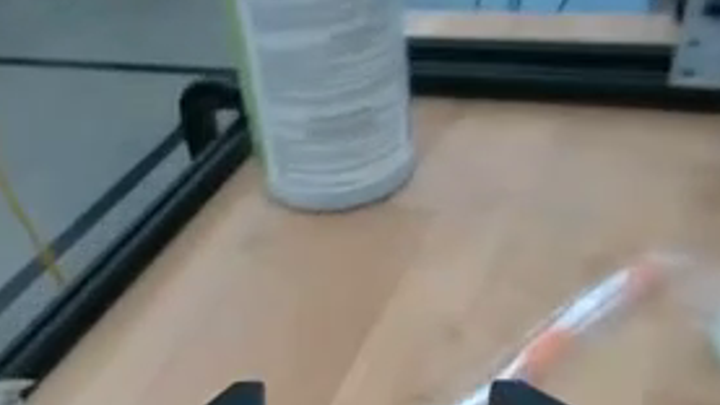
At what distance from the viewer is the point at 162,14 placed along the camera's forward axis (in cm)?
356.0

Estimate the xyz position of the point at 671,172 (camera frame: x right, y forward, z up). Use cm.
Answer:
(19.5, 54.8, 1.8)

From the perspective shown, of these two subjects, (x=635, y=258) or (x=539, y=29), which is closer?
(x=635, y=258)

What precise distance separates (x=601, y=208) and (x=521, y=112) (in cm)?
13.9

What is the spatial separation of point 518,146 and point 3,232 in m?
1.95

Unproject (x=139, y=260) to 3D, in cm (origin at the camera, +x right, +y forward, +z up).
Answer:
(-13.9, 51.7, -3.7)

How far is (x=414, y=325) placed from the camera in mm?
450

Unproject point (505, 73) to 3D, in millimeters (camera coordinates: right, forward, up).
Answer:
(109, 659, 97)

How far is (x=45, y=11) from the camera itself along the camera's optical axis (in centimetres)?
379.3

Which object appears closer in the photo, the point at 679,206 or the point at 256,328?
the point at 256,328

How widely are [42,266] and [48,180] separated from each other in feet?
1.55

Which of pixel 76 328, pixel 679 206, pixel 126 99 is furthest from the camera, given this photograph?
pixel 126 99

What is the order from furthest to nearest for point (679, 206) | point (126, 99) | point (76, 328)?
point (126, 99) > point (679, 206) > point (76, 328)

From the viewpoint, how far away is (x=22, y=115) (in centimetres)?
284.7

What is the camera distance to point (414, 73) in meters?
0.68

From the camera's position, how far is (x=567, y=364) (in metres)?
0.41

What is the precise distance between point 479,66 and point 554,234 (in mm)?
213

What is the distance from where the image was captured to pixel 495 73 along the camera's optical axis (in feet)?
2.17

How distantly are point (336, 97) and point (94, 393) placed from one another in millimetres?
220

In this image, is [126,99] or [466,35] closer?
[466,35]

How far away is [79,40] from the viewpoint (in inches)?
134.15

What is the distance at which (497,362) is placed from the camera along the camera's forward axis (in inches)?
16.58

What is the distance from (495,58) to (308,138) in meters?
0.23
